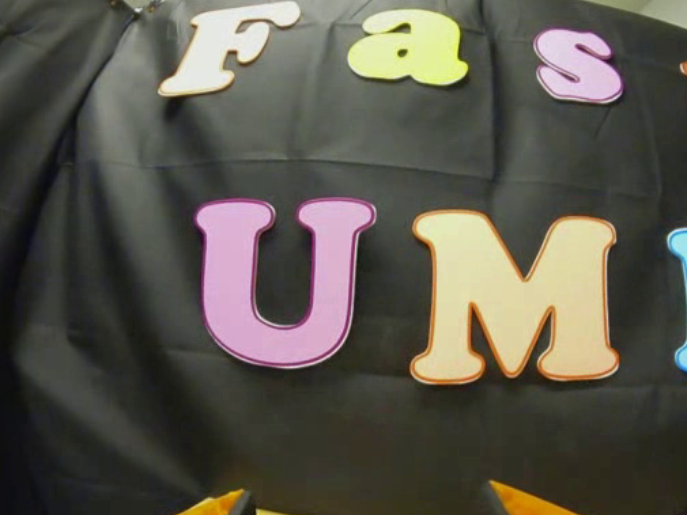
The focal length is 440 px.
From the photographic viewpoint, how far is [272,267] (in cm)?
69.5

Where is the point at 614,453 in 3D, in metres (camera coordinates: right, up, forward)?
(0.443, -0.353, 0.543)

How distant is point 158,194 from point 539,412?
765 mm

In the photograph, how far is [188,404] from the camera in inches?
26.46

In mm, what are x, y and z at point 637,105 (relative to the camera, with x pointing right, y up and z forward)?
(549, 353, 651)

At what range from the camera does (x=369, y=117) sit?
28.85 inches

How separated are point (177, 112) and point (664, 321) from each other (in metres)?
0.97

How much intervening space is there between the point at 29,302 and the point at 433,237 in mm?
747

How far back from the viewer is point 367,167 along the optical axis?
708 mm

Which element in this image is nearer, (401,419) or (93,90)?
(401,419)

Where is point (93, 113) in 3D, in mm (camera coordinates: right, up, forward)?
(-515, 351, 750)

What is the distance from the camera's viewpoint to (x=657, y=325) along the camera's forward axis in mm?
567

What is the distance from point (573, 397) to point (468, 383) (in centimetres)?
17.5

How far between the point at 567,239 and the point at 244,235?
523mm

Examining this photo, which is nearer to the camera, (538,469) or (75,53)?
(538,469)

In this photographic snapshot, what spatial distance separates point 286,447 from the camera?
64.7 centimetres

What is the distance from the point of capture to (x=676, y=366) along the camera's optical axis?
0.54 metres

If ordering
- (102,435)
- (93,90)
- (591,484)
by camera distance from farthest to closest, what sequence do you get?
(93,90) > (102,435) > (591,484)

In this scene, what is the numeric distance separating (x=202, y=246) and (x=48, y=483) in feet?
2.06

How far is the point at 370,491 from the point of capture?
612 millimetres

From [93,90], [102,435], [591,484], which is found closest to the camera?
[591,484]

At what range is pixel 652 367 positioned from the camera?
0.55m

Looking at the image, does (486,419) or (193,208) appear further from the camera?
(193,208)
